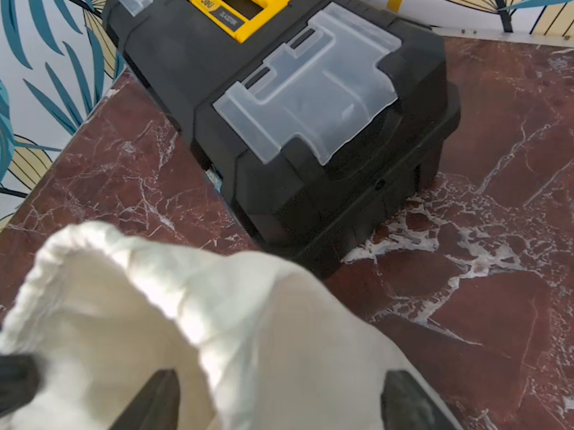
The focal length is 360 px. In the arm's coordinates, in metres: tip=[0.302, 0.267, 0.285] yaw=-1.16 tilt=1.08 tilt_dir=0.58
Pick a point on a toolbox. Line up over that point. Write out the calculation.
Toolbox: at (296, 82)
Where the gripper would land: (375, 428)
Gap right in the image ≈ -0.015 m
Gap up in the image ≈ 0.199 m
Image right, in the arm's axes = (cos(yaw), sin(yaw)) = (cos(-1.16), sin(-1.16)) = (0.399, -0.917)
Image up, in the arm's axes = (-sin(yaw), cos(yaw)) = (0.917, 0.399)
Move = gap right × image right + gap up × image up = -0.015 × (0.399, -0.917) + 0.199 × (0.917, 0.399) = (0.176, 0.093) m
Target = tip + move = (0.302, 0.267) + (0.176, 0.093) = (0.478, 0.360) m
Distance to move = √(0.176² + 0.093²) = 0.199 m
Lined up before the move (within 0.02 m)? 0.199 ≥ 0.02, so no
